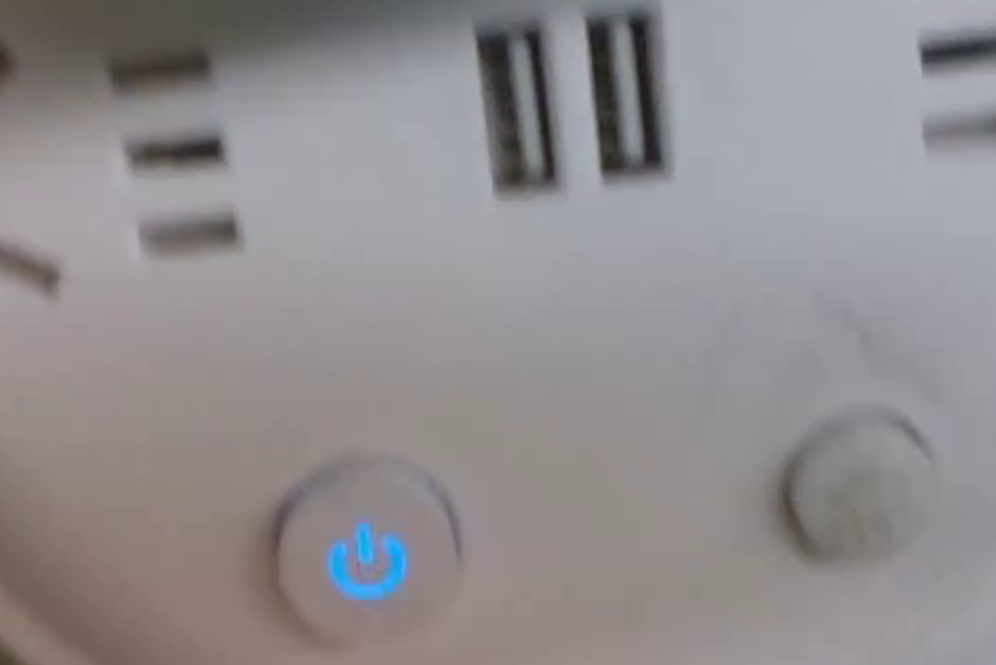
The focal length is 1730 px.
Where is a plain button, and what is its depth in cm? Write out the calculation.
Position in the image: (859, 483)
Opposite edges: (781, 500), (937, 476)
Size in the image = sqrt((937 - 781)^2 + (500 - 476)^2) = 158 px
Actual size: about 1.3 cm
Depth = focal length * actual size / size in the image = 1730 * 1.3 / 158 = 14.2 cm
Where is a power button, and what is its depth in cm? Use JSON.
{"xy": [366, 564], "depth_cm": 14.3}
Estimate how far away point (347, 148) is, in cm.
13.6
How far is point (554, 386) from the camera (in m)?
0.14
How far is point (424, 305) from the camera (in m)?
0.14
